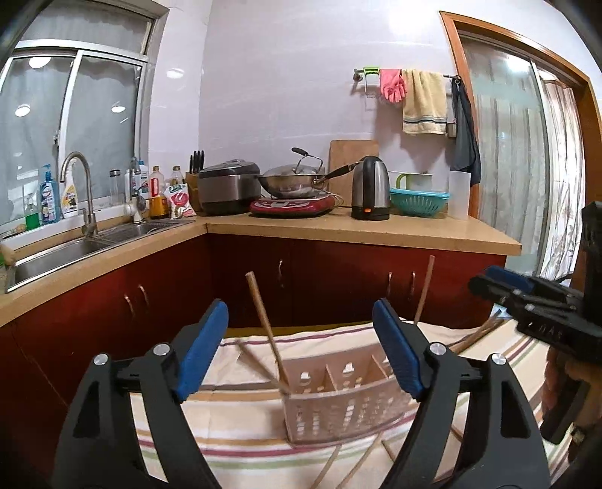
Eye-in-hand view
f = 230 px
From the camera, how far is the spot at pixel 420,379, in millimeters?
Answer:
64 mm
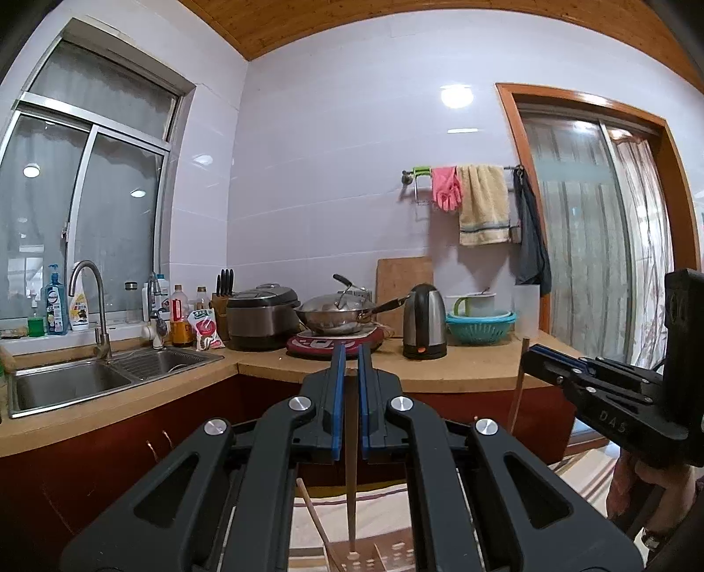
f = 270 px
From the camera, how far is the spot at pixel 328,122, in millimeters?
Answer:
1339 mm
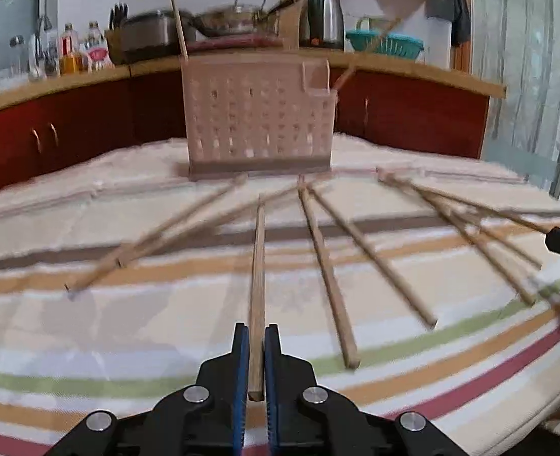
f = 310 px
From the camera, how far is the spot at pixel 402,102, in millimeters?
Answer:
720 mm
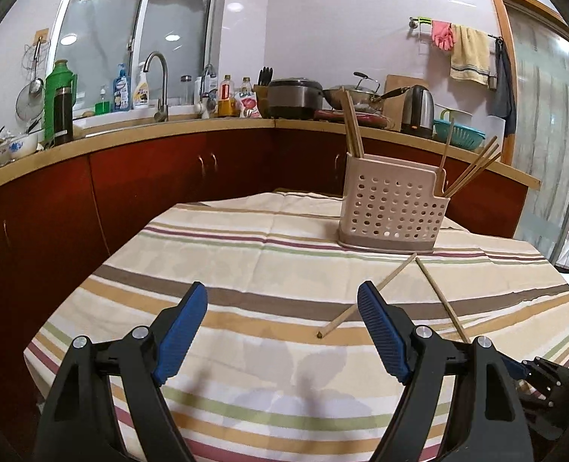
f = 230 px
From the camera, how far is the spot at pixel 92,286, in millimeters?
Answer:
234 mm
